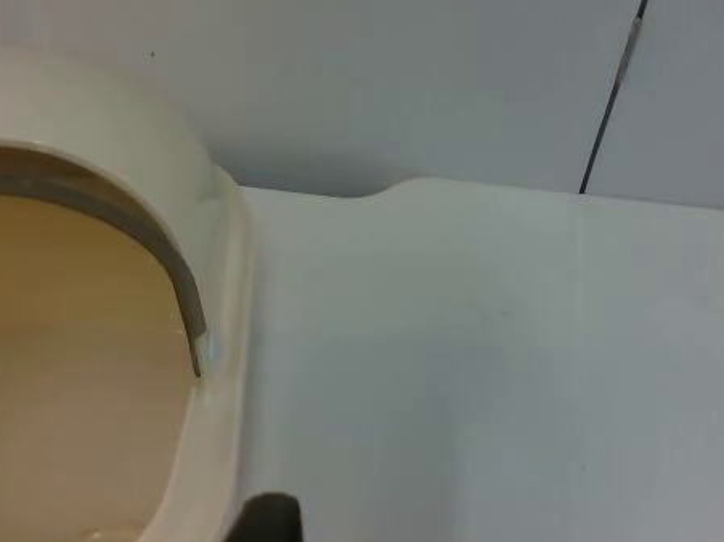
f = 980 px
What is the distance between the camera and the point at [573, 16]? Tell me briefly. 22.7 in from the camera.
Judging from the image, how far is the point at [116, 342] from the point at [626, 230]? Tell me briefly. Around 13.5 in, point to point.
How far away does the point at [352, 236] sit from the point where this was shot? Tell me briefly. Estimated at 25.6 in.
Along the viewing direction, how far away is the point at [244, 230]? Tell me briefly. 18.2 in or so.
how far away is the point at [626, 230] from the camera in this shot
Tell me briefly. Depth: 26.3 in.
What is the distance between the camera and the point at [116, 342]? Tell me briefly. About 22.8 in from the camera.
